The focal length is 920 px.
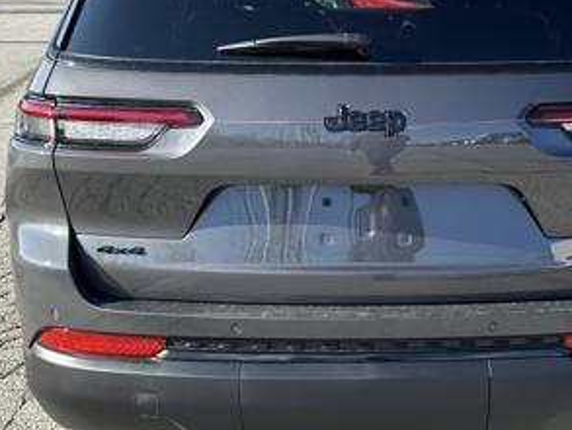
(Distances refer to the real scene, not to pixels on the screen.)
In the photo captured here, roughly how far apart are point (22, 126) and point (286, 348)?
878 millimetres

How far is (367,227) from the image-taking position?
7.28 feet

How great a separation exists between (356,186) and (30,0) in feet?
80.7

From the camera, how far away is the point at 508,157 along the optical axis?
2160 millimetres

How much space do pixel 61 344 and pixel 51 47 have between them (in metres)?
0.77

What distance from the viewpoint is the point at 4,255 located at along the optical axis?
16.6ft

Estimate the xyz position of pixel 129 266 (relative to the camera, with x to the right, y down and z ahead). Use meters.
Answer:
(-0.38, 0.12, 2.33)

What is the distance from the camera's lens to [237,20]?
235 cm

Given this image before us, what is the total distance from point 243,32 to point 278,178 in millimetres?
407

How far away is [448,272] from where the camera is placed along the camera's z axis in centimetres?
221

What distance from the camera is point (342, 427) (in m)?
2.29

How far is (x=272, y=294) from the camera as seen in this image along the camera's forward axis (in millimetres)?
2252

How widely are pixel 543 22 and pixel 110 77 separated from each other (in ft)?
3.61

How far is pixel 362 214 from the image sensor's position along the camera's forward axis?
87.3 inches

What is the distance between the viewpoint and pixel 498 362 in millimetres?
2225

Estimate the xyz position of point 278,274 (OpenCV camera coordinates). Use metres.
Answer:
(-0.02, 0.14, 2.23)

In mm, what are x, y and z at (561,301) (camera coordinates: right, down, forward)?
(678, 215, 2237)

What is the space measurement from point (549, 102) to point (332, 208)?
0.58m
